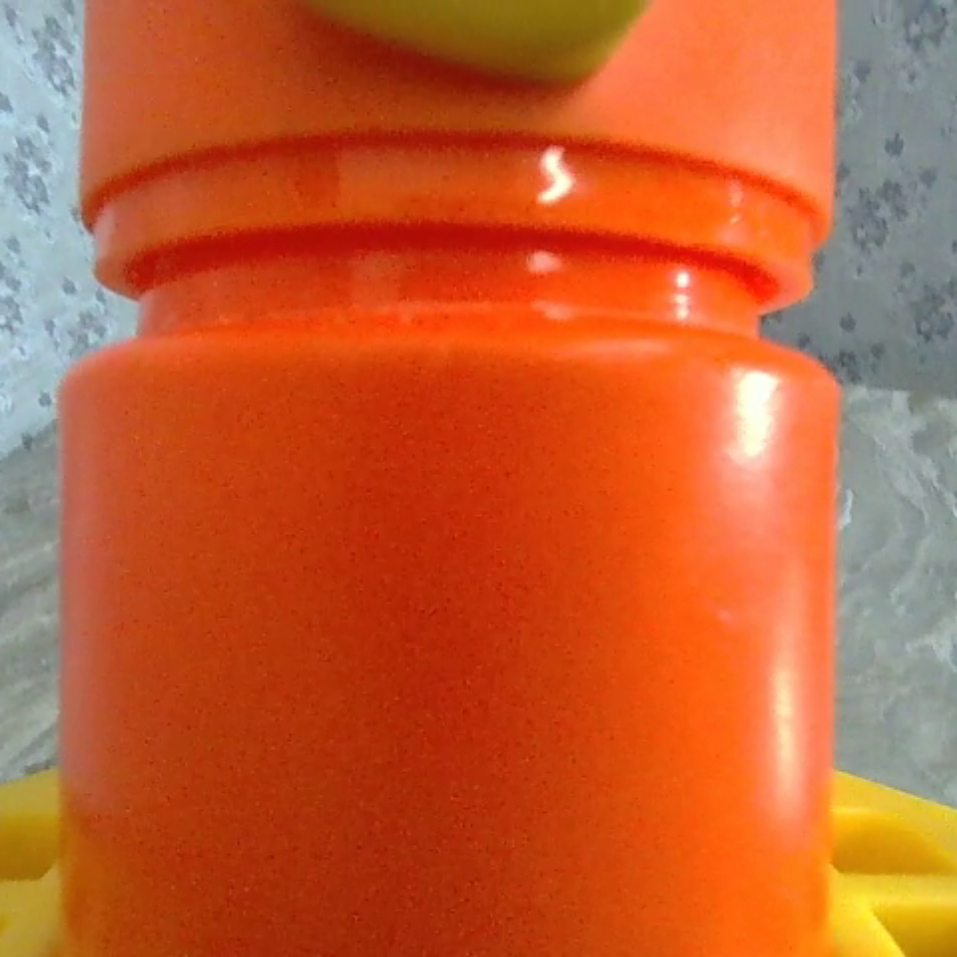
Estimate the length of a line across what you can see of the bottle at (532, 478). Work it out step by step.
Real span ≈ 5.3 cm
Endpoints: (62, 478), (832, 478)
Apparent span = 832 - 62 = 770 px
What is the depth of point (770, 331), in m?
0.625
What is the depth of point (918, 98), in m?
0.503
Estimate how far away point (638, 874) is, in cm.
4.6
